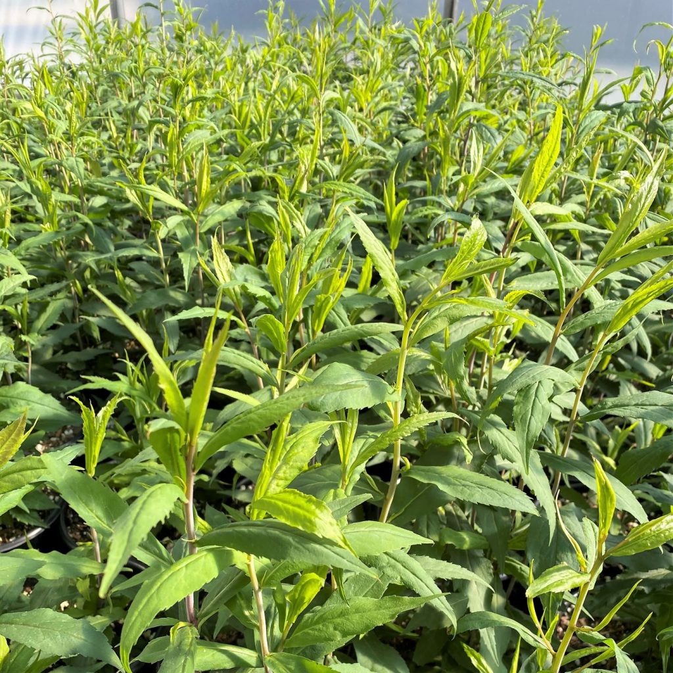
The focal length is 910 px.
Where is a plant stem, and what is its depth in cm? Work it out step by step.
Location: (395, 422)
Edges: (386, 521), (414, 315)
Size in the image = sqrt((414 - 386)^2 + (521 - 315)^2) = 208 px
Actual size: about 14.3 cm
Depth = focal length * actual size / size in the image = 910 * 14.3 / 208 = 62.6 cm
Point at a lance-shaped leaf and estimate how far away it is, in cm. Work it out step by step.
Location: (282, 544)
Edges: (206, 533), (374, 572)
Size in the image = sqrt((374 - 206)^2 + (572 - 533)^2) = 172 px
Actual size: about 8.6 cm
Depth = focal length * actual size / size in the image = 910 * 8.6 / 172 = 45.5 cm
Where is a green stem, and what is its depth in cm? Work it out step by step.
Location: (190, 526)
Edges: (190, 444), (192, 623)
Size in the image = sqrt((192 - 190)^2 + (623 - 444)^2) = 179 px
Actual size: about 9.5 cm
Depth = focal length * actual size / size in the image = 910 * 9.5 / 179 = 48.3 cm
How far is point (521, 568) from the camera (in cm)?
73.2
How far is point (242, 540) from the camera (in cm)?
46.0
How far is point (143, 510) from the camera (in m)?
0.41
